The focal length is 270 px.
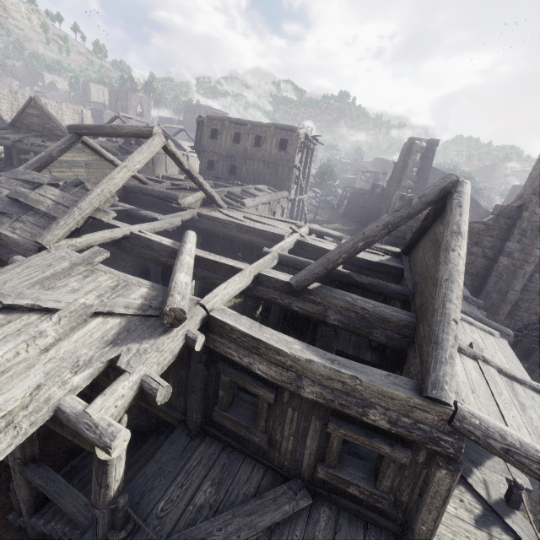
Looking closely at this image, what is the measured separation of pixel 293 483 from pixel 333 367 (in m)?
2.87

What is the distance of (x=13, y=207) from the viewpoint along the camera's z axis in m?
8.07

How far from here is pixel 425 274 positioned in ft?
22.9

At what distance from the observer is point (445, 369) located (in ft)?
13.7

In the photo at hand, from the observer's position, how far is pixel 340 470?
16.7ft

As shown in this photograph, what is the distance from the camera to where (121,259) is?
1522cm

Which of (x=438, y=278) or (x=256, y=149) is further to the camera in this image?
(x=256, y=149)

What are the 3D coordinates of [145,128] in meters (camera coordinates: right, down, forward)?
(-4.31, -4.90, 9.36)

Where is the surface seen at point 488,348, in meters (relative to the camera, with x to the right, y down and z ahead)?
(5.27, 1.88, 6.50)

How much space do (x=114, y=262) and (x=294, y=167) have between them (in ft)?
52.9

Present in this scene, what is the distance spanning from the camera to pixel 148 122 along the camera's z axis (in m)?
36.8

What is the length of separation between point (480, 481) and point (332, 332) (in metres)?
4.63

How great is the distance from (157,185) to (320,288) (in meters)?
11.8

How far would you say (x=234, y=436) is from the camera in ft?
19.8

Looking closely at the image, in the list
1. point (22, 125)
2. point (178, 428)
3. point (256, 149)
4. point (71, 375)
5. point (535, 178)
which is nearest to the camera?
point (71, 375)

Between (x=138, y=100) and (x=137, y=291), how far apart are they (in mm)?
70098

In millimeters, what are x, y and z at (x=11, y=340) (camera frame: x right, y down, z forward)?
(-4101, 1117, 4281)

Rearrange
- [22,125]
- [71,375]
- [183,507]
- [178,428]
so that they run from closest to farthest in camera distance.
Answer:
[71,375]
[183,507]
[178,428]
[22,125]

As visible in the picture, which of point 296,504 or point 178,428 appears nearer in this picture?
point 296,504

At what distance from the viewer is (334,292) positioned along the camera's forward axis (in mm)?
7027

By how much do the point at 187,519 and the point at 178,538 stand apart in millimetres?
324

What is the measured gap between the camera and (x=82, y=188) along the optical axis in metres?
8.70
